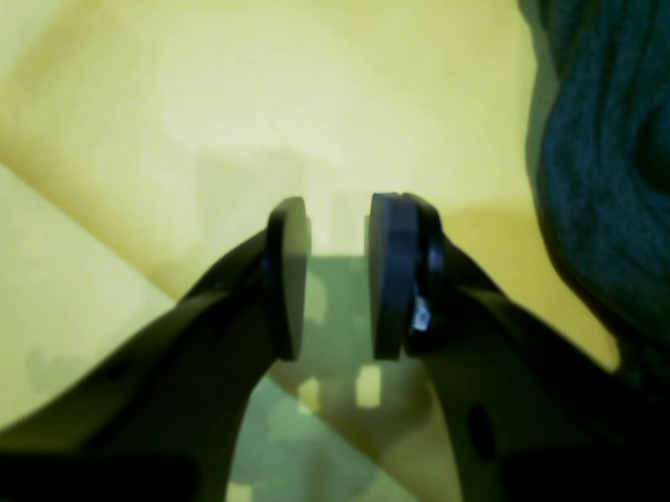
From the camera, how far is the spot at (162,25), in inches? 5.6 in
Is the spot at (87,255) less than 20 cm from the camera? yes
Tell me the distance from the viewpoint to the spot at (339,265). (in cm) 13.5 cm
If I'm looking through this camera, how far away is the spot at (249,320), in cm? 8.5 cm
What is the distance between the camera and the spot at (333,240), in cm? 13.6 cm
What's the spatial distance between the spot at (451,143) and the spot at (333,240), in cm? 5.6 cm
